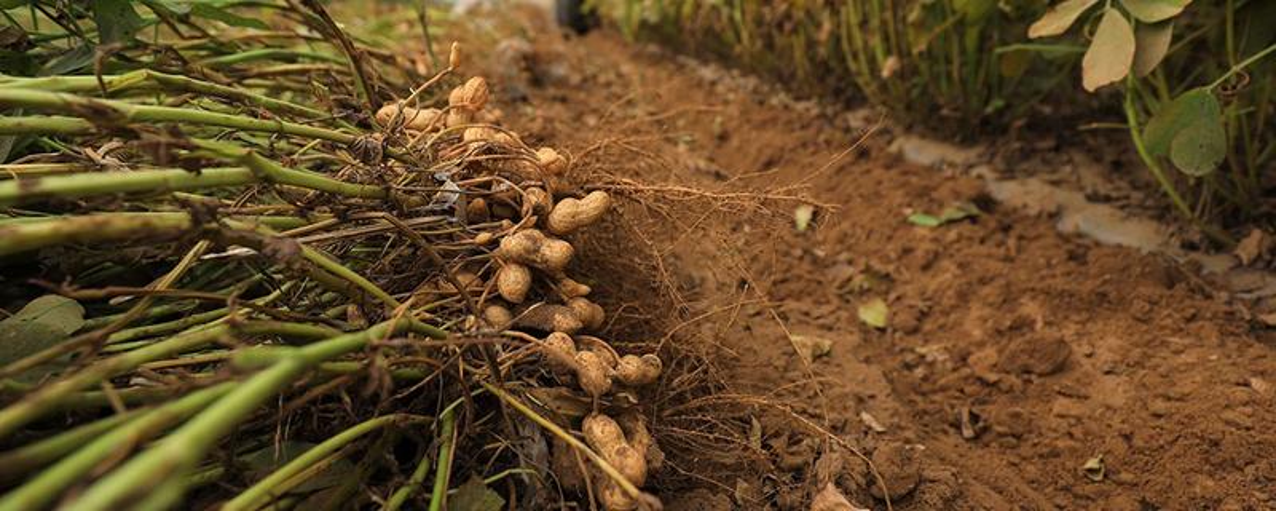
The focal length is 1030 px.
- Determine the distance from the dirt clod at (1035, 355) to the peanut at (535, 251). Reply in plain English.
- Taking depth into account, the dirt clod at (1035, 355) and the peanut at (535, 251) are 36.5 cm apart.
- Could you tell me the width of the green leaf at (1109, 51)? Reply in plain English.
- A grasp on the green leaf at (1109, 51) requires a jaw opening of about 2.8 cm.
- Estimate the camera's range to the green leaf at (1109, 51). Reply in plain English.
- The depth of the green leaf at (1109, 51) is 62.5 cm.
- Let me know the length of the dirt clod at (1035, 355). Reply in plain English.
- Judging from the image, the dirt clod at (1035, 355) is about 4.7 cm long.
- Between the dirt clod at (1035, 355) and the peanut at (535, 251), which is further from where the shot was taken? Reply in plain English.
- Of the pair the peanut at (535, 251) and the dirt clod at (1035, 355), the one farther out is the dirt clod.
- Okay, and how long is the green leaf at (1109, 51)? Reply in plain English.
- Taking its longest dimension, the green leaf at (1109, 51) measures about 5.0 cm.
